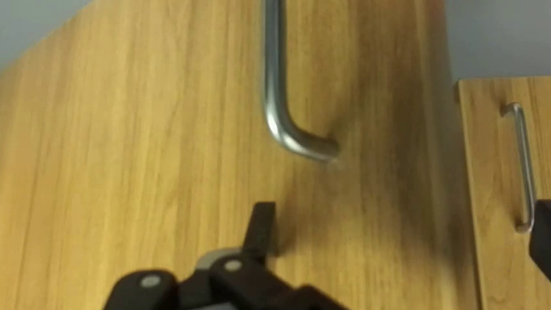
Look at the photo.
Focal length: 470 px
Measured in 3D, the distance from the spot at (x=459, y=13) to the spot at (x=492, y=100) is 0.472 m.
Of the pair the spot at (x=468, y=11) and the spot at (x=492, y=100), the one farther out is the spot at (x=468, y=11).
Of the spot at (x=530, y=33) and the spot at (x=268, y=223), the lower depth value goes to the spot at (x=268, y=223).
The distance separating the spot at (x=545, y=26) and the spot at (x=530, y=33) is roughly 0.029 m.
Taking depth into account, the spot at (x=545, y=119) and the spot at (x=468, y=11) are 0.479 m apart.
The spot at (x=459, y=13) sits 0.811 m from the camera.
